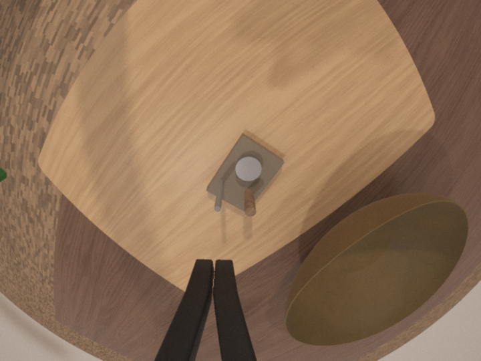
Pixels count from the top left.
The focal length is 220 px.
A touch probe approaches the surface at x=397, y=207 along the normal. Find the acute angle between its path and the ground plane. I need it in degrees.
~9°.
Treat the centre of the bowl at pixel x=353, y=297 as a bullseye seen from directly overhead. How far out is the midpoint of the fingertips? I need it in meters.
~0.231 m.
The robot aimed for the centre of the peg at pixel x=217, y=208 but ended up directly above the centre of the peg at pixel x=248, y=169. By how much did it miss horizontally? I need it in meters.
~0.033 m.
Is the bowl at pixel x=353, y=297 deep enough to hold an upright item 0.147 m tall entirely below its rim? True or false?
False.
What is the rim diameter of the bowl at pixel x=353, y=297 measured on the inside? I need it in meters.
~0.257 m.
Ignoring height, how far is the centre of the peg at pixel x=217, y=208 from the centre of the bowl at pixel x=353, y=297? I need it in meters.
~0.221 m.
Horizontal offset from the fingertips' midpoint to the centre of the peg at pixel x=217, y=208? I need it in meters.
~0.031 m.
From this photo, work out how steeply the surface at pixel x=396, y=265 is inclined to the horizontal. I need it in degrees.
~43°.
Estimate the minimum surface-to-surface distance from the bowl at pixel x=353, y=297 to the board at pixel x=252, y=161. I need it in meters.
~0.067 m.
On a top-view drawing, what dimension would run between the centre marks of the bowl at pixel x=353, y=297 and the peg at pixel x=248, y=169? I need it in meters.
~0.208 m.
